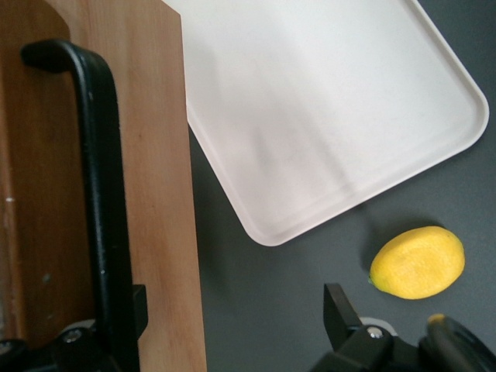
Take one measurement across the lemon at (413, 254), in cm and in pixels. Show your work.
True size ≈ 6.0 cm
Edge pixels: (408, 230), (424, 298)
Apparent size = sqrt((424 - 408)^2 + (298 - 230)^2) = 70 px
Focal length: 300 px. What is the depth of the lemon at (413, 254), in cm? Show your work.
Depth = focal length * true size / apparent size = 300 * 6.0 / 70 = 25.7 cm
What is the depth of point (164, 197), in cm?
19.2
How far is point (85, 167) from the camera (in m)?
0.10
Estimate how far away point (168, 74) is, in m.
0.21
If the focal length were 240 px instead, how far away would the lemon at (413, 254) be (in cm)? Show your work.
Depth = focal length * true size / apparent size = 240 * 6.0 / 70 = 20.6 cm
